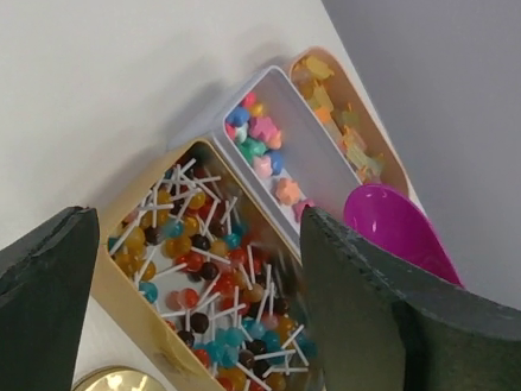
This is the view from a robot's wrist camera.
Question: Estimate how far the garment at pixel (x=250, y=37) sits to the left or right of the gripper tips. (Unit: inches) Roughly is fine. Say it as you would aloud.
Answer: No garment in view.

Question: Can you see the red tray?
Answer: No.

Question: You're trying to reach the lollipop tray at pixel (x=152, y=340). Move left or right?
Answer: Left.

